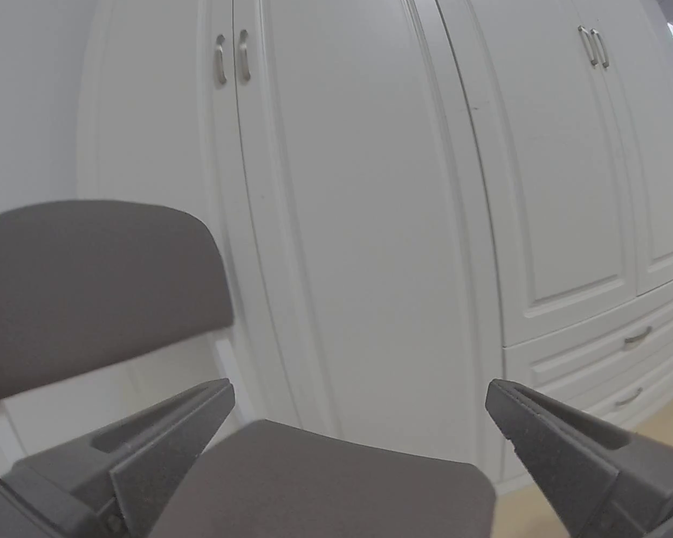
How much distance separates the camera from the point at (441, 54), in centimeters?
39.3 cm
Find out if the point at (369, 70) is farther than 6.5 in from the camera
yep
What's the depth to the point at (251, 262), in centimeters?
45.7 cm
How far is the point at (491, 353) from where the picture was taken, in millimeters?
464 mm
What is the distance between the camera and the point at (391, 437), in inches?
19.4 in
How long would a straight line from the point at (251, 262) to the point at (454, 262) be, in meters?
0.340 m
